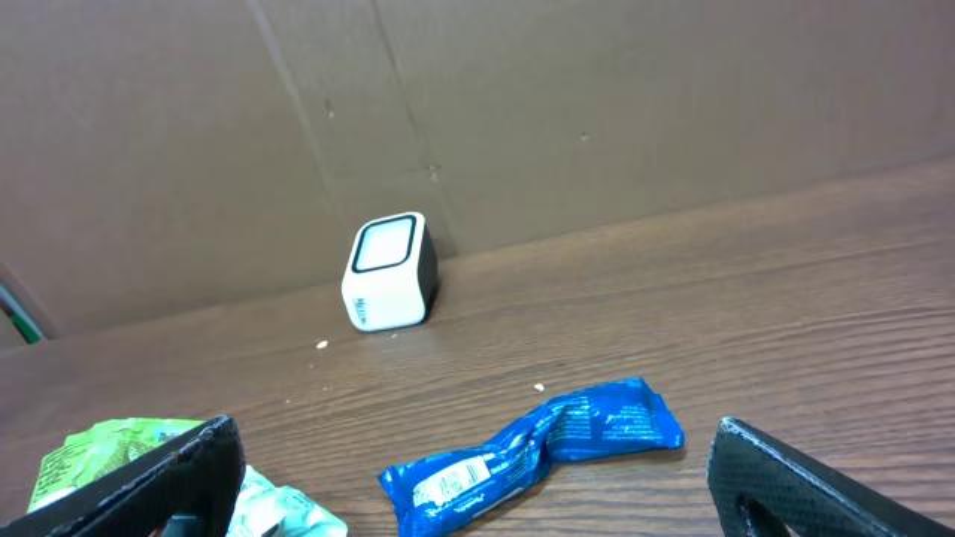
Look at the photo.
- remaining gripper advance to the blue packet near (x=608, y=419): 16.1 cm
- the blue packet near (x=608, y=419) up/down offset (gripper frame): down 13.9 cm
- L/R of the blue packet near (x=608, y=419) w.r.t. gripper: right
